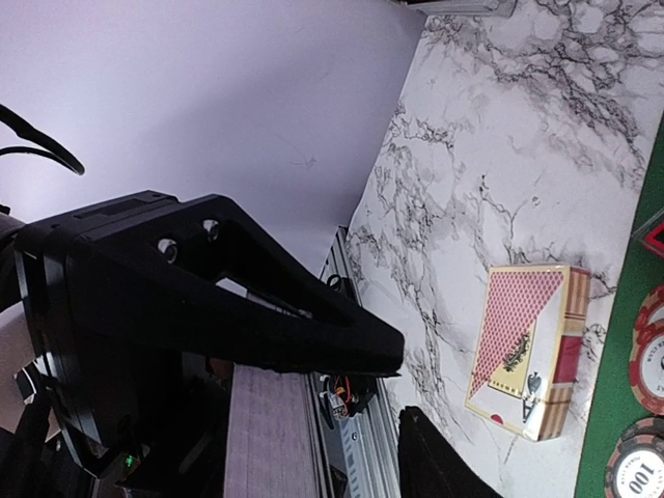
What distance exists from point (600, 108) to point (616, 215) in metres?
0.07

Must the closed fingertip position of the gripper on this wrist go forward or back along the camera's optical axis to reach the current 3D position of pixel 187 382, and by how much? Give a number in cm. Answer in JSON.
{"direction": "forward", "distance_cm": 4.3}

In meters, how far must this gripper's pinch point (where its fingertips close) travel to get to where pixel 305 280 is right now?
0.04

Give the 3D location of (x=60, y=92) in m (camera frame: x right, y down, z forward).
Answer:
(-0.404, -0.236, 0.411)

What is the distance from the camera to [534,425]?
5.58 inches

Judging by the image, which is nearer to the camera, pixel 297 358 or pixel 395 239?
pixel 297 358

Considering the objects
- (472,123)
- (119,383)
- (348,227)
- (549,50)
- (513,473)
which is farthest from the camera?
(348,227)

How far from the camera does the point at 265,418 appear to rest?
0.201ft

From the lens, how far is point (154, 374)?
112mm

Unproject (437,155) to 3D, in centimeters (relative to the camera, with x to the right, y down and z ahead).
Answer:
(11.2, -9.0, 33.4)

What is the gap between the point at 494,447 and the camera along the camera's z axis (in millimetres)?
184

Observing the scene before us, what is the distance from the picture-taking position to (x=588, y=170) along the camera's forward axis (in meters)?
0.16

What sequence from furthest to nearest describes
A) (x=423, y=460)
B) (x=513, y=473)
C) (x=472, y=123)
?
(x=472, y=123), (x=513, y=473), (x=423, y=460)

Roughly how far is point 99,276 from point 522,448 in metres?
0.22

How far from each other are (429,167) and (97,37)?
48.7cm

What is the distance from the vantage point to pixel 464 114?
0.29 m

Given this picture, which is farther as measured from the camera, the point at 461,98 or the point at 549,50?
the point at 461,98

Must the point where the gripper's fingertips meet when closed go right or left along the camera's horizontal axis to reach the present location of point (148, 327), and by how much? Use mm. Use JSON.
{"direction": "left", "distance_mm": 39}

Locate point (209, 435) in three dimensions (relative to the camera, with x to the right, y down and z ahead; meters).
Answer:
(-0.045, 0.074, 0.122)

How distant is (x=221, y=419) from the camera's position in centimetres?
13.1

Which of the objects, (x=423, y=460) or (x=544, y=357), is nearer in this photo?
(x=423, y=460)

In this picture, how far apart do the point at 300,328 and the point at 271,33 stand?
47.5 centimetres

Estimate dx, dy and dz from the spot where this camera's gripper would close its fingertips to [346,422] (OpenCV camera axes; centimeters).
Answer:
(2.7, 17.0, 32.0)

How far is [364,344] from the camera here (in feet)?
0.27

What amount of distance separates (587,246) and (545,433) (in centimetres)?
10.0

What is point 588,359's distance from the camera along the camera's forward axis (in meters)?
0.14

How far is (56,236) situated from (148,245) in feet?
0.07
